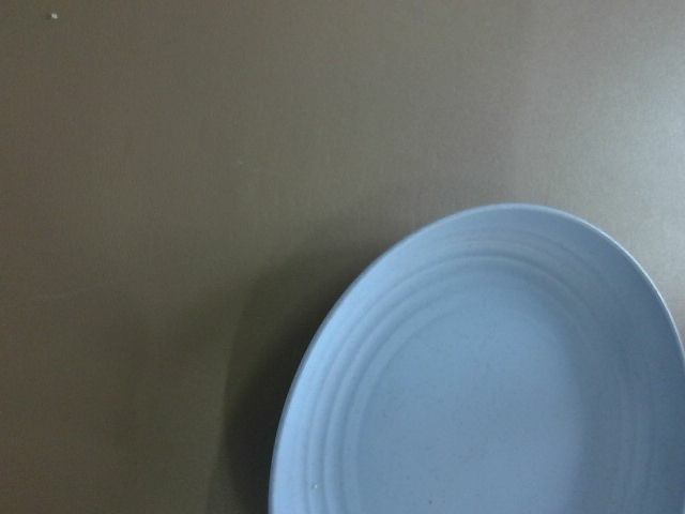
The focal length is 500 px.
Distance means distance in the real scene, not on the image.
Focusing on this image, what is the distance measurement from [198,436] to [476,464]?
131 millimetres

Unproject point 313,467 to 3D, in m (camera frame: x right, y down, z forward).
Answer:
(-0.012, 0.084, 0.202)

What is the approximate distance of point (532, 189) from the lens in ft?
0.851

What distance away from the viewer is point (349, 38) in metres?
0.223

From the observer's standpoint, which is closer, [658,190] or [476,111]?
[476,111]

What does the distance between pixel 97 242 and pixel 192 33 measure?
0.294 feet

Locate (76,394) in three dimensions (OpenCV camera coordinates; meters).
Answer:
(-0.095, 0.048, 0.178)

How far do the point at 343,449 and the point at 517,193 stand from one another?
0.498 ft

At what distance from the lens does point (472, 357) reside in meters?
0.239

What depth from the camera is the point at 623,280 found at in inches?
9.86

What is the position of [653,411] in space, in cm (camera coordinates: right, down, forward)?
(16.6, 8.1, 26.5)

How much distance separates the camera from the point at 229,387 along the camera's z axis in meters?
0.198

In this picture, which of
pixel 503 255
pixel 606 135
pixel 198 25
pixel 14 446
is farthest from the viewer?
pixel 606 135

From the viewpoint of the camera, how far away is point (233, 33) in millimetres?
203

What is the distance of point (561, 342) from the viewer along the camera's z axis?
25.9 cm

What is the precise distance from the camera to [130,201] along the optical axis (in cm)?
18.7

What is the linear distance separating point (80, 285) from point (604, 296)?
0.243 meters

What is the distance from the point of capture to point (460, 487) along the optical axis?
234mm

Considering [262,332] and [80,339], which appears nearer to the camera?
[80,339]

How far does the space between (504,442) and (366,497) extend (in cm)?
7.6

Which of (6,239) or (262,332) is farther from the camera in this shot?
(262,332)

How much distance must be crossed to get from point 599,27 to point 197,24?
223mm

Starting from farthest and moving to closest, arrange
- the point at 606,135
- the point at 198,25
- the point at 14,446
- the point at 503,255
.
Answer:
the point at 606,135, the point at 503,255, the point at 198,25, the point at 14,446
